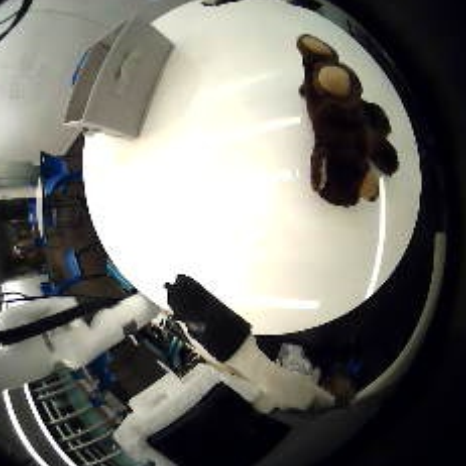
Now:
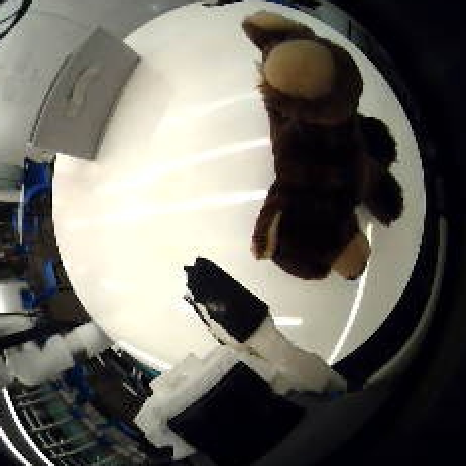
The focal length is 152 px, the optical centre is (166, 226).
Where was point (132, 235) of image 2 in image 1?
[191, 197]
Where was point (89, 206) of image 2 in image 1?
[137, 179]
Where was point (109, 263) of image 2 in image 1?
[164, 228]
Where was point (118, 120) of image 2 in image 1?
[161, 99]
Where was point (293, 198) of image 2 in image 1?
[331, 150]
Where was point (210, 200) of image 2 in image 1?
[266, 160]
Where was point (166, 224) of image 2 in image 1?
[228, 183]
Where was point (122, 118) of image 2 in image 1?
[166, 97]
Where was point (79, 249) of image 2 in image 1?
[124, 222]
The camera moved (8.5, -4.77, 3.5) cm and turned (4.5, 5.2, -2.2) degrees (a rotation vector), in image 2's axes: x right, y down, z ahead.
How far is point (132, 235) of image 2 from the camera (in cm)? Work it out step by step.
Match in image 1: (191, 197)
Lens distortion: small
With the camera's turn undone = (191, 197) rotated by (-4.5, -5.2, 2.2) degrees = (178, 210)
Disparity in x = 178 - 132 = 46 px
Pixels from centre = 178 - 166 = 12 px
Depth = (focal length * move right - pixels from centre * move ahead) / disparity = (152 * 8.5 - 12 * 3.5) / 46 = (1292 - 42) / 46 = 1250 / 46 = 27.2 cm
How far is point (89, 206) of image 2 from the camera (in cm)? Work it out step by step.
Match in image 1: (137, 179)
Lens distortion: too large to triangulate
Depth by eye: about 36.1 cm
